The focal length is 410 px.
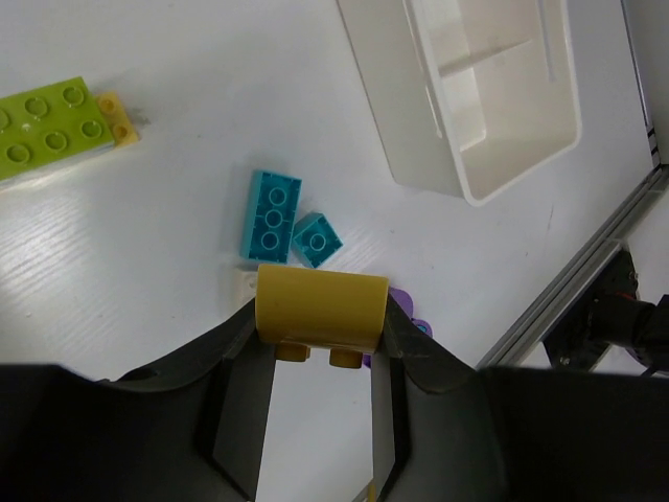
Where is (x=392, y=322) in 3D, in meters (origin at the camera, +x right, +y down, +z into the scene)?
(0.015, 0.018, 0.109)

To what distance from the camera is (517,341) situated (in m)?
0.483

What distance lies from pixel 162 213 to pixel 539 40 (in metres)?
0.320

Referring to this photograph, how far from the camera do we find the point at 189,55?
0.272 m

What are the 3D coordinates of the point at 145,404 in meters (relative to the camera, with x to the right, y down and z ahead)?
(-0.022, 0.018, 0.048)

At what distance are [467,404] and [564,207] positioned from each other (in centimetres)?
53.2

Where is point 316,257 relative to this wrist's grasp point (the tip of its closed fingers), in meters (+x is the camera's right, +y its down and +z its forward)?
(-0.008, -0.014, 0.169)

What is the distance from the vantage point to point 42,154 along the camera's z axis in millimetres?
189

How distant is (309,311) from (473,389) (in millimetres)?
75

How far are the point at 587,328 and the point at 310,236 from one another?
42.9cm

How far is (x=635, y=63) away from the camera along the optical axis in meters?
0.535

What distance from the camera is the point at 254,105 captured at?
0.298 meters

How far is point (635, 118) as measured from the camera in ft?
1.769

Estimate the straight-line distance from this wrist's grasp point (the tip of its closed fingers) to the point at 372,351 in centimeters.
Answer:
5.0

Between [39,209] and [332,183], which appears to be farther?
[332,183]

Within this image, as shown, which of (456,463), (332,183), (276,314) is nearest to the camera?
(456,463)

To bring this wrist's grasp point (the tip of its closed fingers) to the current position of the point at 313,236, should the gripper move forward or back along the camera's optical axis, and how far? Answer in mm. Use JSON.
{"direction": "forward", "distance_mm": 163}

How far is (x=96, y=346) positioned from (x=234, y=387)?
23.2cm

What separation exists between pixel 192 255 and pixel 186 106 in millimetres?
102

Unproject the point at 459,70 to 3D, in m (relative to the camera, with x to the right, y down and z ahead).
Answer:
(0.093, -0.137, 0.305)

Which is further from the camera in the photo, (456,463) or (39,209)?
(39,209)

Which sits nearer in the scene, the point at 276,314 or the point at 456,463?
the point at 456,463

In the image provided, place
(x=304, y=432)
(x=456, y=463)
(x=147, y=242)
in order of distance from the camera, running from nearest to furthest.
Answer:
1. (x=456, y=463)
2. (x=147, y=242)
3. (x=304, y=432)

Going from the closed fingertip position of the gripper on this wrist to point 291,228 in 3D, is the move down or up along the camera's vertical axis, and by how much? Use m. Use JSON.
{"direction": "up", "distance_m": 0.036}

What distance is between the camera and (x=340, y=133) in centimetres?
33.4

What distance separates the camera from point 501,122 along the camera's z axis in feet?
1.283

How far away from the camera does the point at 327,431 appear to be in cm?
37.2
